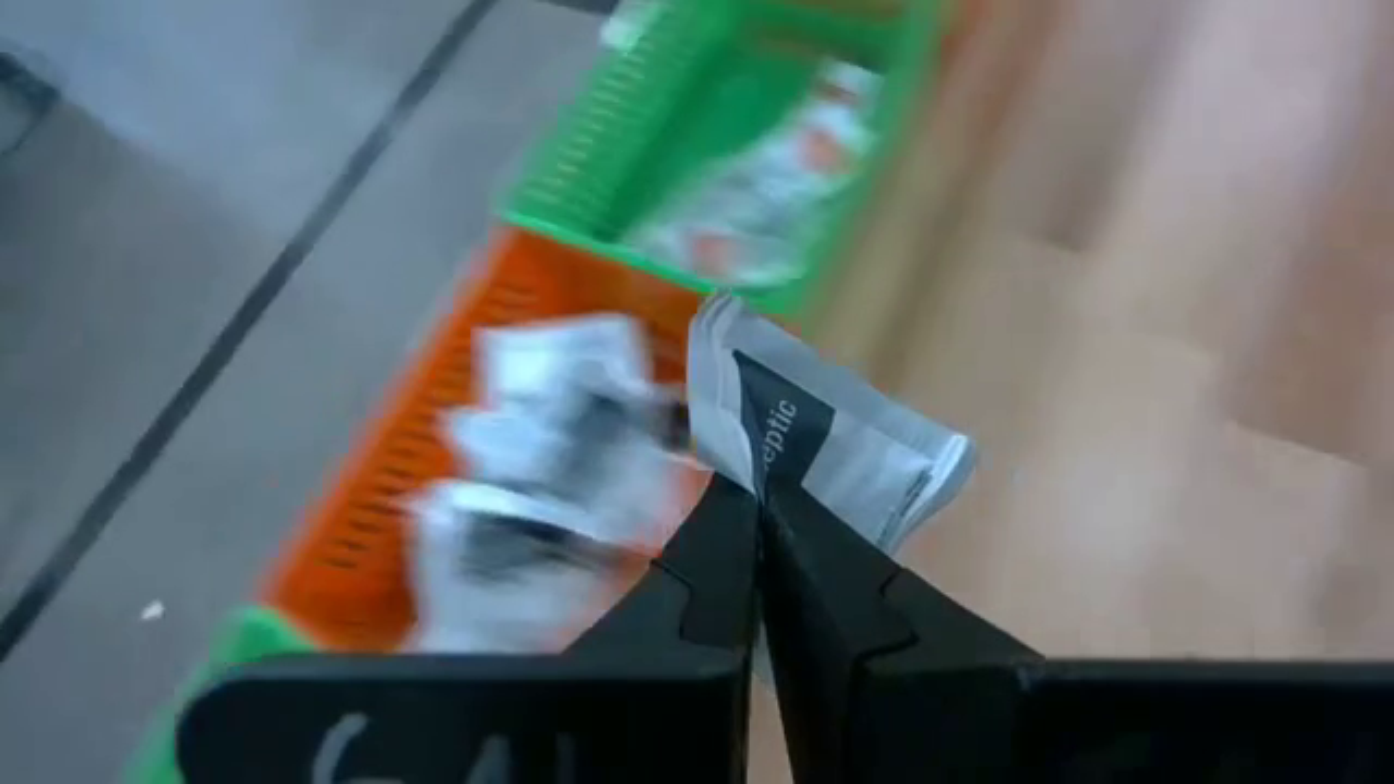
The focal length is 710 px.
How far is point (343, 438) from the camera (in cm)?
136.8
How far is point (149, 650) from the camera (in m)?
1.31
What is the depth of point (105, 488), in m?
1.48
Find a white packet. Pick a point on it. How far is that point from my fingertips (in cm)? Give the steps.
Where the fingertips would meet: at (766, 521), depth ≈ 11.0 cm
White packet: at (796, 423), depth ≈ 10.8 cm
Forward = object depth - fingertip depth = 10.8 - 11.0 = -0.2 cm
Right of the fingertips ≈ 0.4 cm
Down from the fingertips ≈ -1.5 cm
Straight-line distance = √(forward² + right² + down²) = √((-0.2)² + 0.4² + (-1.5)²) = 1.6 cm
